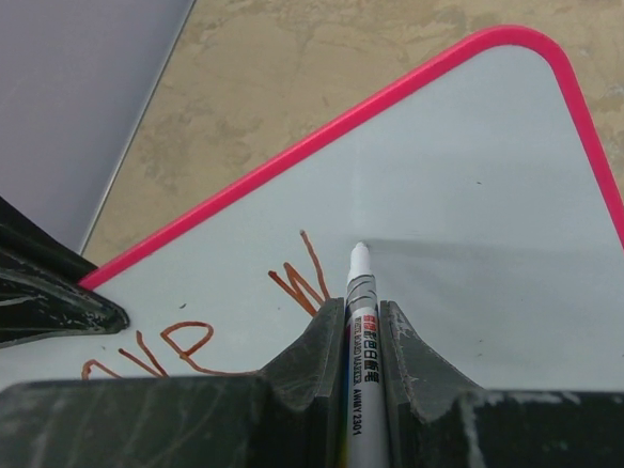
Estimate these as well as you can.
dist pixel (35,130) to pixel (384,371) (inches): 25.8
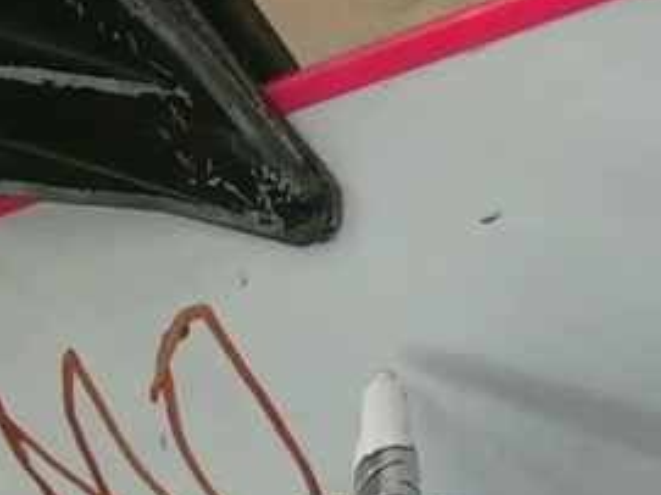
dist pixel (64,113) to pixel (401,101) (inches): 2.3
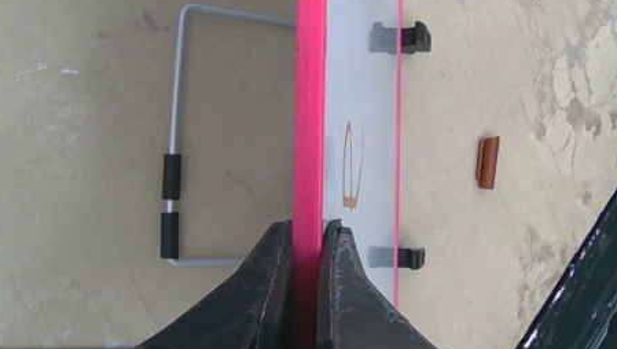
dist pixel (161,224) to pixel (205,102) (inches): 3.0
